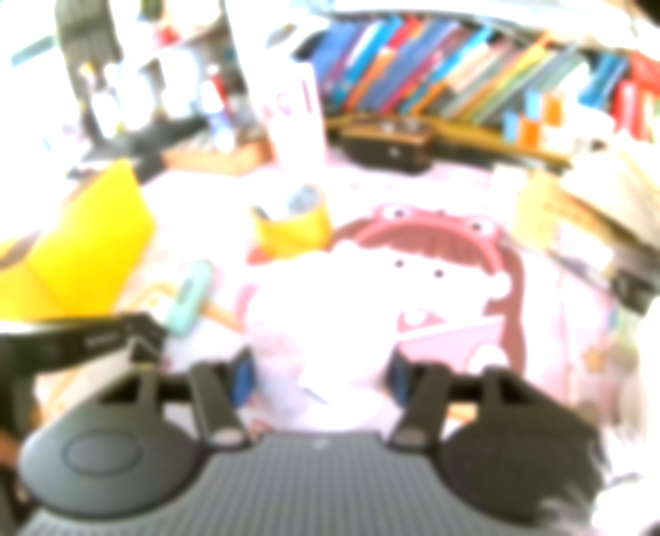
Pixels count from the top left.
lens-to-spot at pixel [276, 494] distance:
0.041 m
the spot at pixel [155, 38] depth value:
0.623 m
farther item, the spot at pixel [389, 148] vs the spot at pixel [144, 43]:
the spot at pixel [144, 43]
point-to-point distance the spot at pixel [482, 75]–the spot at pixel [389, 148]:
0.227 m
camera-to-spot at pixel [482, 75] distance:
0.369 m
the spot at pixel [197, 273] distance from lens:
0.266 m
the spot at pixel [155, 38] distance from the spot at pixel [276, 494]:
1.067 m
